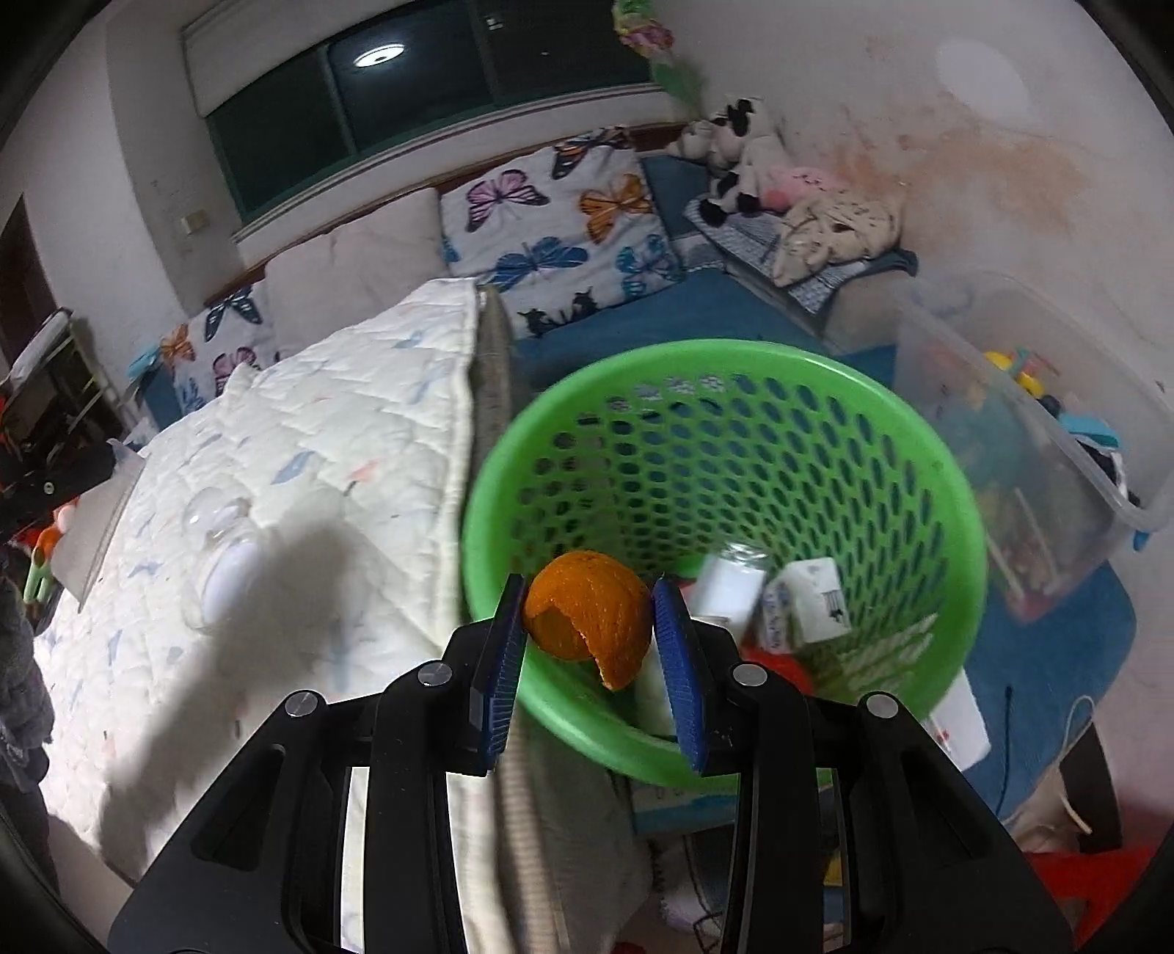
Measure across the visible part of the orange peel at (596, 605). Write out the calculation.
True span ≈ 3.0 cm
Edge pixels: (564, 660), (622, 563)
Span in pixels = √((622 − 564)² + (660 − 563)²) = 113 px
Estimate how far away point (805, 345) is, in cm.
82.4
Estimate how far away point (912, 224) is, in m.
0.629
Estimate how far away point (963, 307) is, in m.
0.485
